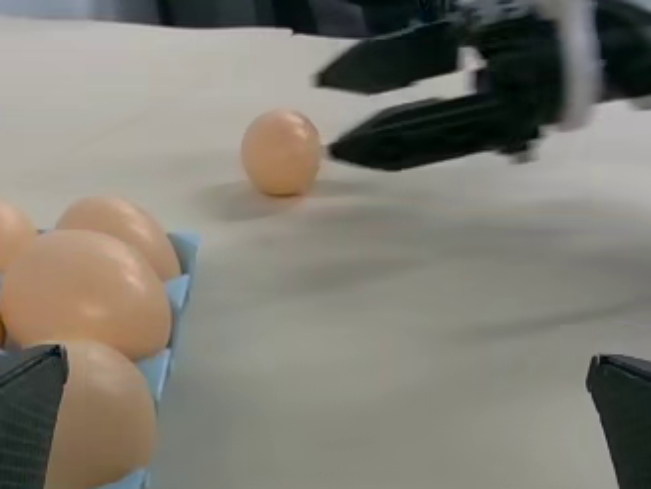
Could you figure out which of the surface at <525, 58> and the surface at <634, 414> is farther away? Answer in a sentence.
Checking the surface at <525, 58> against the surface at <634, 414>, the farther from the camera turns out to be the surface at <525, 58>.

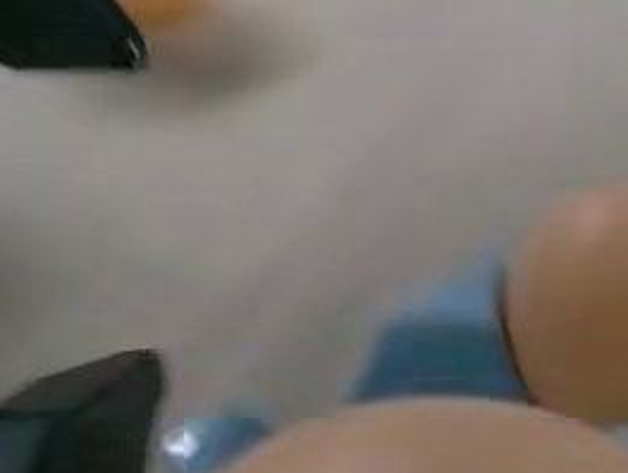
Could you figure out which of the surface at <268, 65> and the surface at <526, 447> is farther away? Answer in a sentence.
Checking the surface at <268, 65> against the surface at <526, 447>, the farther from the camera turns out to be the surface at <268, 65>.

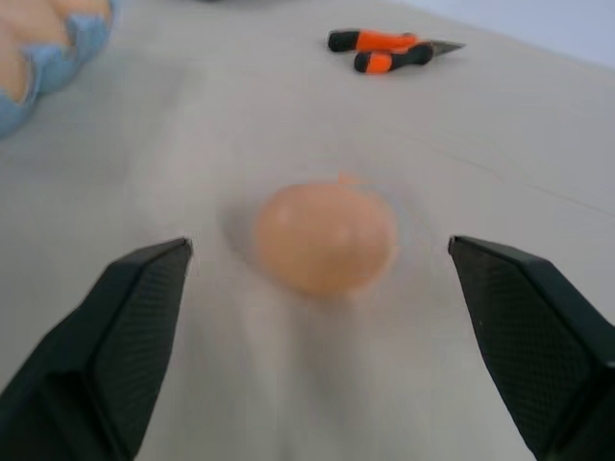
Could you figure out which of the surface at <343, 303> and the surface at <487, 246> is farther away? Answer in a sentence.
Checking the surface at <343, 303> against the surface at <487, 246>, the farther from the camera turns out to be the surface at <343, 303>.

